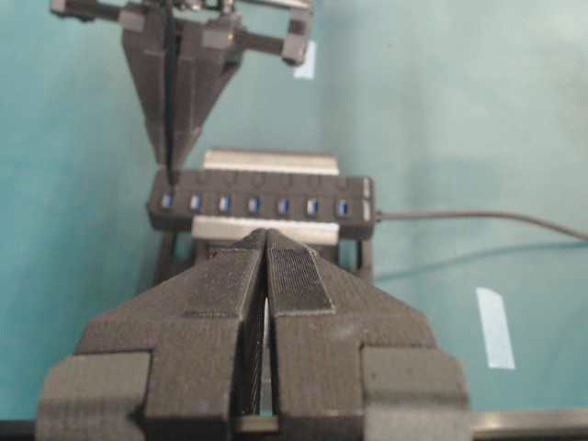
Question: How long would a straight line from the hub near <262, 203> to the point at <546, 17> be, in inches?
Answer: 15.3

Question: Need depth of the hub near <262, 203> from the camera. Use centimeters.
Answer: 39.8

